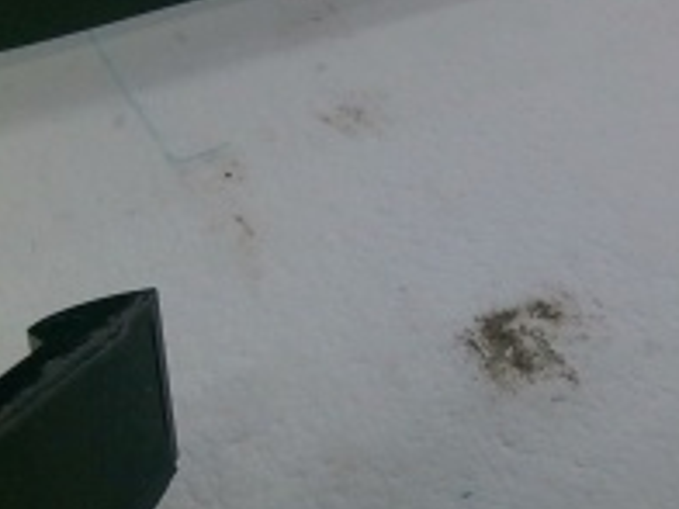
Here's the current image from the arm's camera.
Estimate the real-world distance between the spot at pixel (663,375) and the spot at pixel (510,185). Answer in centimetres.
5.7 cm or so.
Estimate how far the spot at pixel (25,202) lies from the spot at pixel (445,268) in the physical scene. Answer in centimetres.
I'd say 9.1 cm.
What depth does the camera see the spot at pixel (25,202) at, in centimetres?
17.2 cm.
